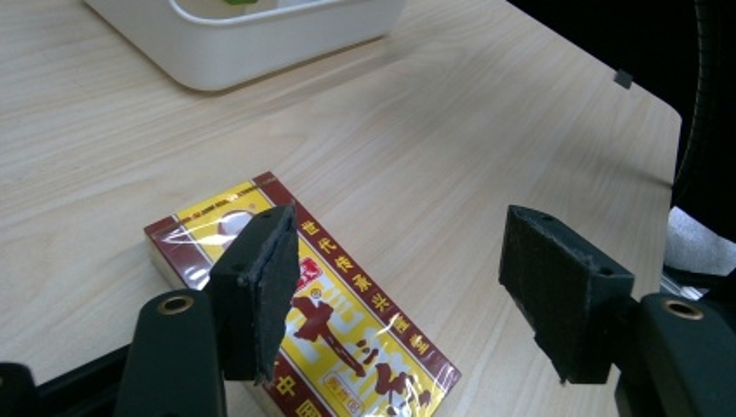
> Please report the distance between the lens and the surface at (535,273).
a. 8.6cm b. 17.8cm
a
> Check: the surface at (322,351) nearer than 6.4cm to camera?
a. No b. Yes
a
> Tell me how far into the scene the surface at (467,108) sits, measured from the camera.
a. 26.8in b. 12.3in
b
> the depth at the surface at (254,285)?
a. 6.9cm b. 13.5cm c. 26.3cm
a
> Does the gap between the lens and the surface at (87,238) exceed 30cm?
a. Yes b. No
b
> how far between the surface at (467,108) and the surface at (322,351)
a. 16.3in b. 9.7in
b
